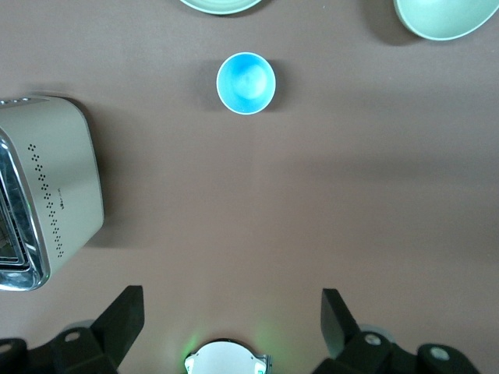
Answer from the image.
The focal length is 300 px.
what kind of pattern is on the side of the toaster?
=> rows of small dark dots
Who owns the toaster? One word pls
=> Unknown
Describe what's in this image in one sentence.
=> A robot gripper's black fingers point over a grey-beige surface with a white toaster at the left, a small blue cup near the top, and two mint-green dishes partly cut off at the top edge.
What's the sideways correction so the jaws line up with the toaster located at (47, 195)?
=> About 0.261m to the left.
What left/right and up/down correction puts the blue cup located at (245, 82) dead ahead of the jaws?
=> Move 0.000m to the right and 0.202m up to align with the blue cup located at (245, 82).
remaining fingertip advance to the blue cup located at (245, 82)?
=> Estimated 0.320m.
